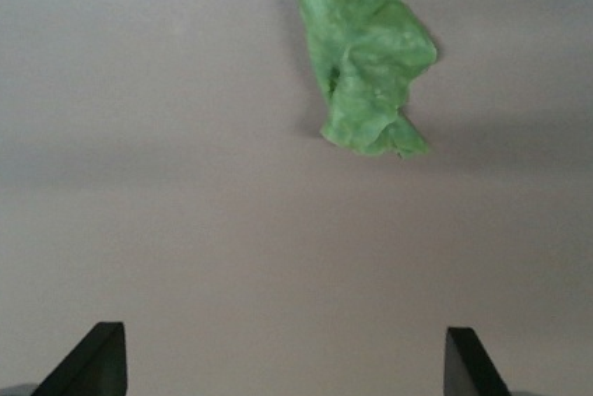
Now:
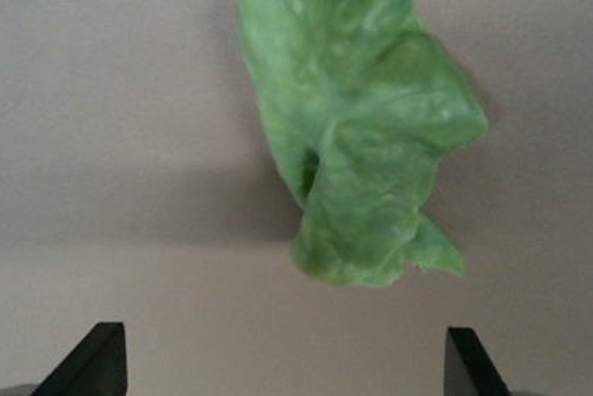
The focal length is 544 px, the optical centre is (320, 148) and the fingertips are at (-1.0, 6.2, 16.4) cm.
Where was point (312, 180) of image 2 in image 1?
[335, 85]
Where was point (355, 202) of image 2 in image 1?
[360, 95]
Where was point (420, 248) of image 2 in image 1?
[399, 136]
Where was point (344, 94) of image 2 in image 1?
[354, 31]
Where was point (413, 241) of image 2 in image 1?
[394, 129]
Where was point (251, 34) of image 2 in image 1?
out of view
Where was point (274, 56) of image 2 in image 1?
[317, 6]
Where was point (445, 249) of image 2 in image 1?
[415, 139]
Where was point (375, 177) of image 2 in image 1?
[372, 82]
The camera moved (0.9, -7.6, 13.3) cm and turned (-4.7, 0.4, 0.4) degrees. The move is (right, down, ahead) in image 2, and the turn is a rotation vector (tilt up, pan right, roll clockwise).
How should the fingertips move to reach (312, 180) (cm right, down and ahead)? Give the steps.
Same point in image 1: (335, 85)
Lens distortion: small
Corrected for the turn = (335, 85) rotated by (4.7, -0.4, -0.4) degrees = (331, 39)
Parallax in y = 39 - 180 = -141 px
Pixels from centre = 39 - 148 = -109 px
Depth = (focal length · move down - pixels from centre · move ahead) / parallax = (544 · (-7.6) - (-109) · 13.3) / (-141) = (-4134.4 - (-1449.7)) / (-141) = -2684.7 / (-141) = 19.0 cm
Right of the camera = (x - centre x) · depth / focal length = (312 - 320) · 19.0 / 544 = -0.3 cm
Down from the camera = (y - centre y) · depth / focal length = (180 - 148) · 19.0 / 544 = 1.1 cm
Offset = (right, down, depth) - fingertips = (-0.3, 1.1, 19.0) - (-1.0, 6.2, 16.4) = (0.7, -5.1, 2.6) cm
Between the fingers? no
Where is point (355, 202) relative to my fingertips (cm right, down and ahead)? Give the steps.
Same point in image 1: (360, 95)
Lens distortion: small
Corrected for the turn = (360, 95) rotated by (4.7, -0.4, -0.4) degrees = (356, 49)
Parallax in y = 49 - 202 = -153 px
Pixels from centre = 49 - 148 = -99 px
Depth = (focal length · move down - pixels from centre · move ahead) / parallax = (544 · (-7.6) - (-99) · 13.3) / (-153) = (-4134.4 - (-1316.7)) / (-153) = -2817.7 / (-153) = 18.4 cm
Right of the camera = (x - centre x) · depth / focal length = (355 - 320) · 18.4 / 544 = 1.2 cm
Down from the camera = (y - centre y) · depth / focal length = (202 - 148) · 18.4 / 544 = 1.8 cm
Offset = (right, down, depth) - fingertips = (1.2, 1.8, 18.4) - (-1.0, 6.2, 16.4) = (2.2, -4.4, 2.0) cm
Between the fingers? no
